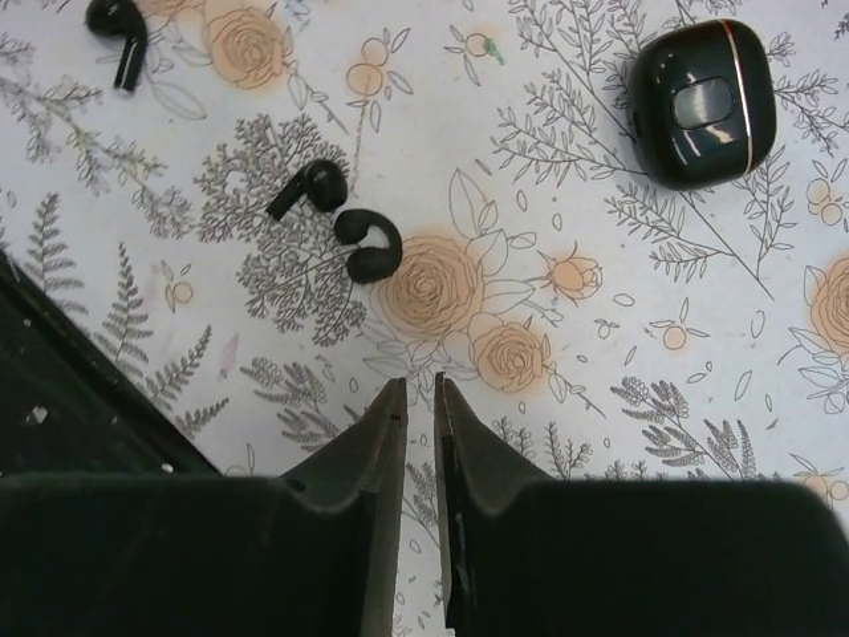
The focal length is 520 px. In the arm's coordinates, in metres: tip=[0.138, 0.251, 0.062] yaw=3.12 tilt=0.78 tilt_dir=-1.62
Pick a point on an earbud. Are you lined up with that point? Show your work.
Earbud: at (320, 179)
Going straight down, the gripper lands at: (418, 362)
Offset right in the picture ≈ -0.033 m
Offset up in the picture ≈ 0.066 m
Picture right, in the arm's axes = (cos(yaw), sin(yaw)) = (cos(3.12), sin(3.12)) = (-1.000, 0.022)
Picture up, in the arm's axes = (-sin(yaw), cos(yaw)) = (-0.022, -1.000)
Move = offset right × picture right + offset up × picture up = -0.033 × (-1.000, 0.022) + 0.066 × (-0.022, -1.000) = (0.032, -0.067) m
New position = tip + move = (0.138, 0.251) + (0.032, -0.067) = (0.170, 0.184) m
Length of the move = √(0.032² + (-0.067)²) = 0.074 m
Lined up (within 0.02 m)? 0.074 ≥ 0.02, so no
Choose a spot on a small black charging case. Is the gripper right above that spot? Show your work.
Small black charging case: at (699, 86)
Going straight down, the gripper lands at: (418, 362)
Offset right in the picture ≈ 0.091 m
Offset up in the picture ≈ 0.095 m
Picture right, in the arm's axes = (cos(yaw), sin(yaw)) = (cos(3.12), sin(3.12)) = (-1.000, 0.022)
Picture up, in the arm's axes = (-sin(yaw), cos(yaw)) = (-0.022, -1.000)
Move = offset right × picture right + offset up × picture up = 0.091 × (-1.000, 0.022) + 0.095 × (-0.022, -1.000) = (-0.093, -0.093) m
New position = tip + move = (0.138, 0.251) + (-0.093, -0.093) = (0.045, 0.158) m
Length of the move = √((-0.093)² + (-0.093)²) = 0.132 m
Lined up (within 0.02 m)? 0.132 ≥ 0.02, so no
